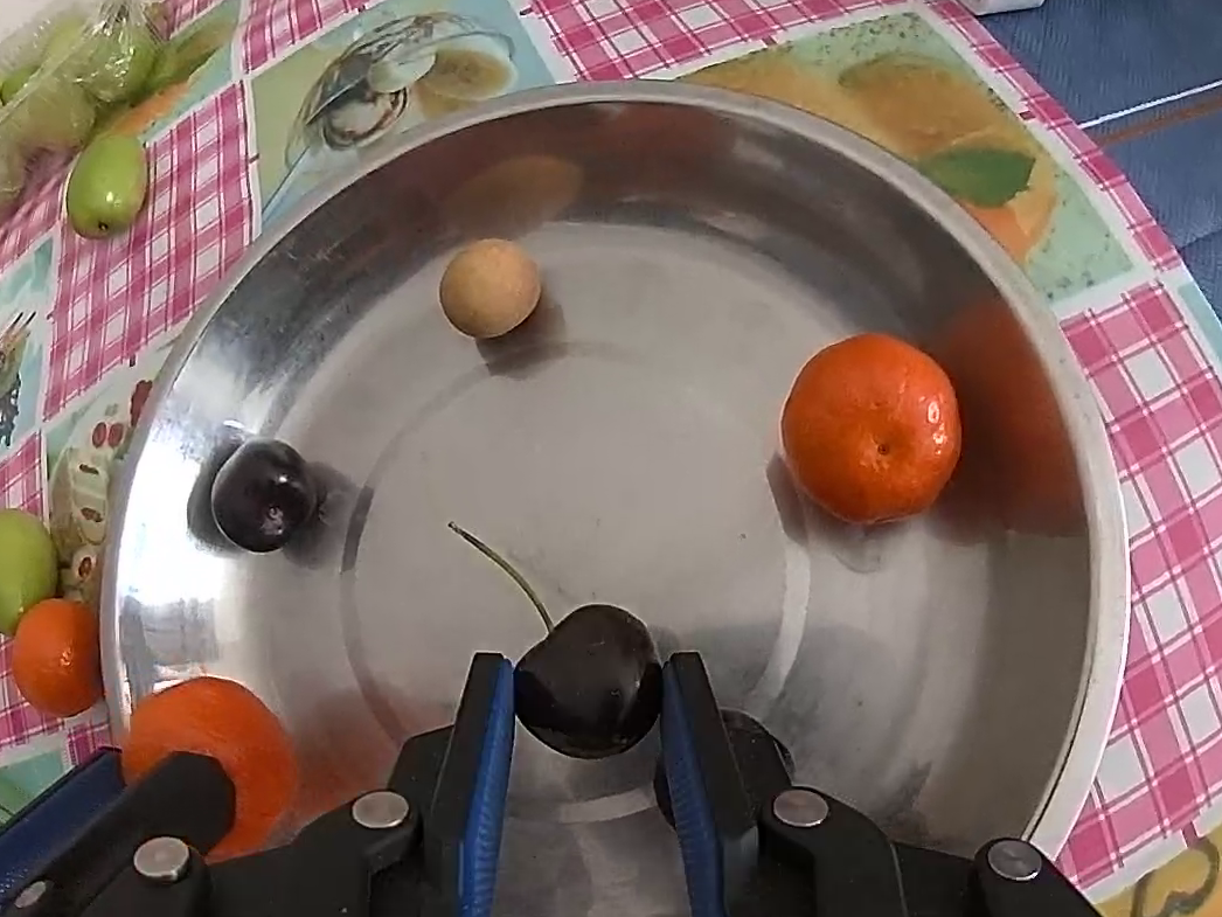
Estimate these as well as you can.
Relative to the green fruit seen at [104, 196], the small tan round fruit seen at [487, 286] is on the right in the image.
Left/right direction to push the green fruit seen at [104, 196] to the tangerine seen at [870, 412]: right.
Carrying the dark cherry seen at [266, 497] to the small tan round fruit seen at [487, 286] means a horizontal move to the right in the frame.
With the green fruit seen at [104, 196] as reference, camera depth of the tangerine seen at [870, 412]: closer.
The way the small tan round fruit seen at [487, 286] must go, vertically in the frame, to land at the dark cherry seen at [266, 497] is down.
